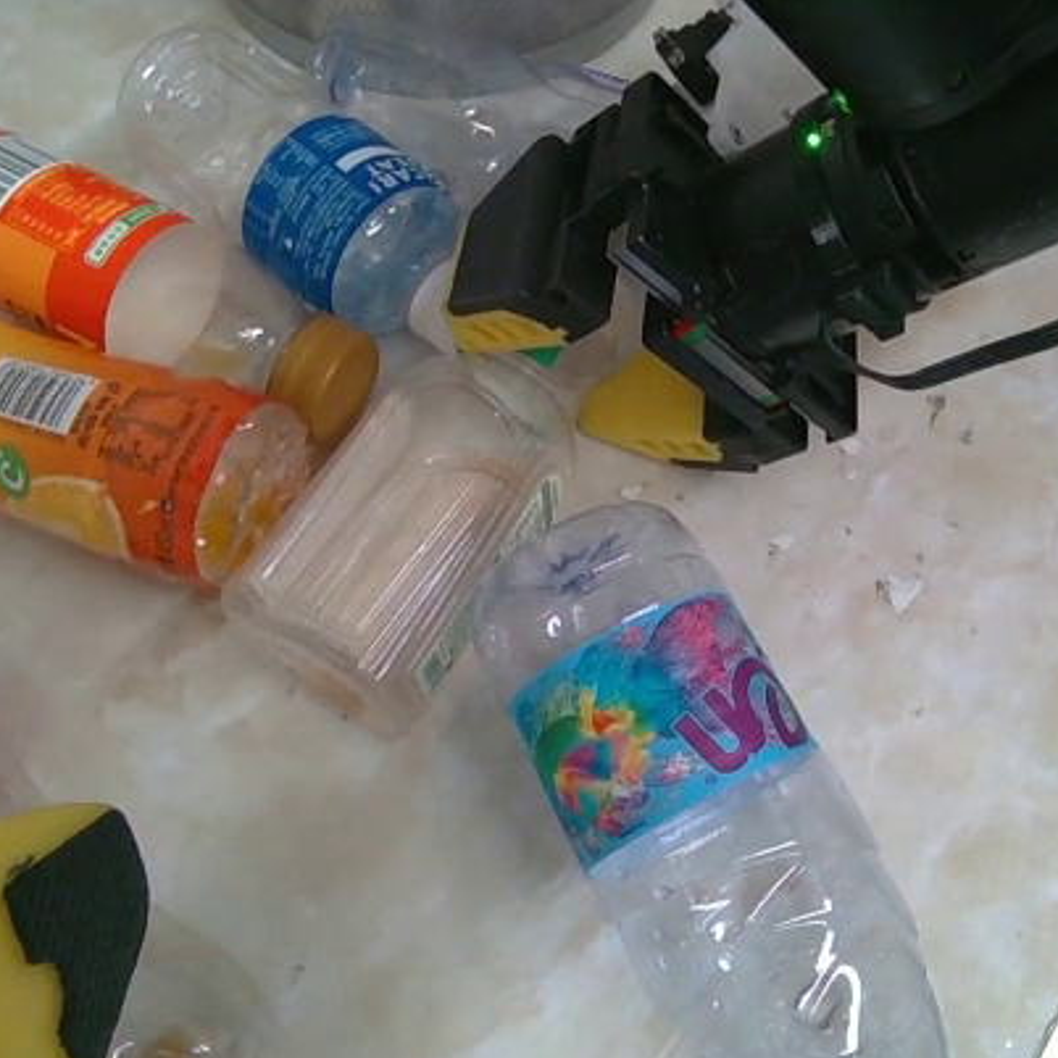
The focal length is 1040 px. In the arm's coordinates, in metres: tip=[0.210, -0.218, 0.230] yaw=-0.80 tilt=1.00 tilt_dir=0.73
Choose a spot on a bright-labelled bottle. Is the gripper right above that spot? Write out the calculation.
Bright-labelled bottle: pixel (664, 730)
Where the gripper would land: (593, 1029)
Gap right in the picture ~ 0.013 m
Gap up in the picture ~ 0.060 m
Picture right, in the arm's axes = (cos(yaw), sin(yaw)) = (cos(-0.80), sin(-0.80)) = (0.697, -0.717)
Picture up, in the arm's axes = (-sin(yaw), cos(yaw)) = (0.717, 0.697)
Move = gap right * picture right + gap up * picture up = 0.013 * (0.697, -0.717) + 0.060 * (0.717, 0.697) = (0.052, 0.032) m
New position = tip + move = (0.210, -0.218) + (0.052, 0.032) = (0.262, -0.186) m
Distance to move = sqrt(0.052**2 + 0.032**2) = 0.061 m
Lined up (within 0.02 m)? 0.061 >= 0.02, so no
